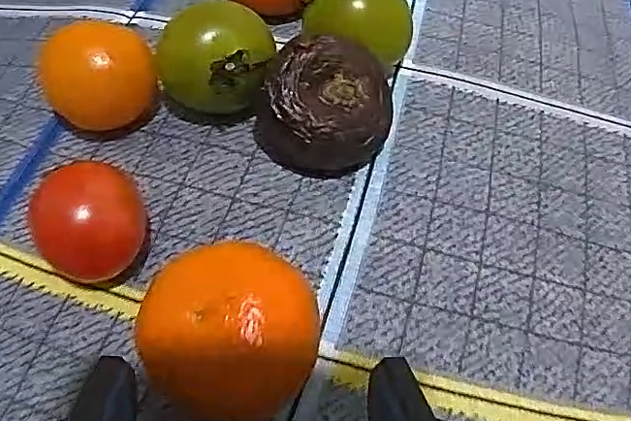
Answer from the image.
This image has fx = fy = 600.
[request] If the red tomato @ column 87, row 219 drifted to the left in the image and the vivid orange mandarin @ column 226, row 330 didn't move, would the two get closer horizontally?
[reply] no
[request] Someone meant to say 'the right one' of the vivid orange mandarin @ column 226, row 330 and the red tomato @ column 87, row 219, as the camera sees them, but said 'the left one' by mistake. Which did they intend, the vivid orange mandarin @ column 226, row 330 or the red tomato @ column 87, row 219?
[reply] the vivid orange mandarin
